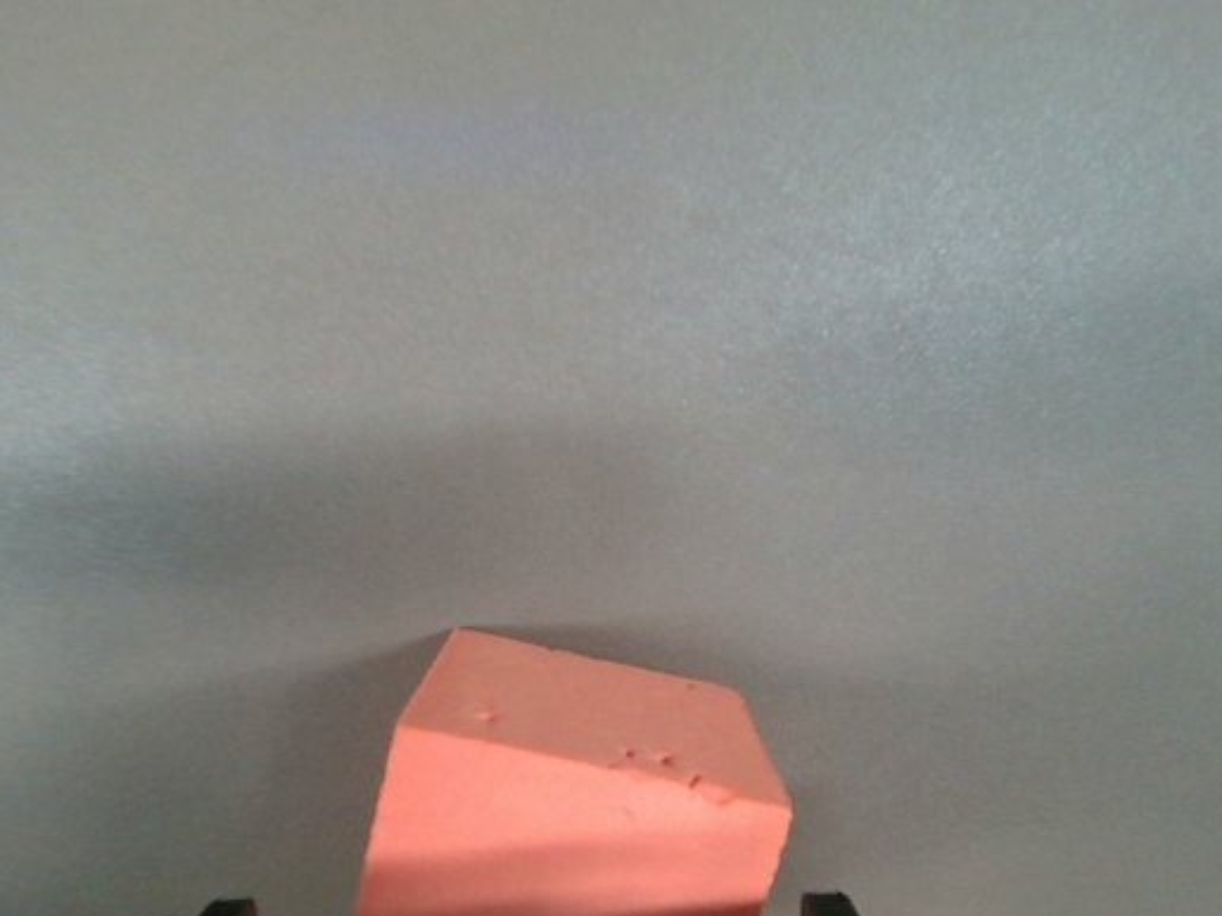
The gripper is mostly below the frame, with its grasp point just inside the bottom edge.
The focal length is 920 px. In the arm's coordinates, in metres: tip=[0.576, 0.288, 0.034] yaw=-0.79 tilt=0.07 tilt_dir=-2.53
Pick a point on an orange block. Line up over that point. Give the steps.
Orange block: at (565, 914)
Spot straight below the gripper: (533, 907)
Gap right in the picture ≈ 0.006 m
Gap up in the picture ≈ 0.011 m
Picture right, in the arm's axes = (cos(yaw), sin(yaw)) = (cos(-0.79), sin(-0.79)) = (0.704, -0.710)
Picture up, in the arm's axes = (-sin(yaw), cos(yaw)) = (0.710, 0.704)
Move = gap right · picture right + gap up · picture up = 0.006 · (0.704, -0.710) + 0.011 · (0.710, 0.704) = (0.012, 0.003) m
Goal = tip + move = (0.576, 0.288) + (0.012, 0.003) = (0.588, 0.291) m
Distance to move = √(0.012² + 0.003²) = 0.012 m
Lined up before the move (within 0.02 m)? 0.012 < 0.02, so yes
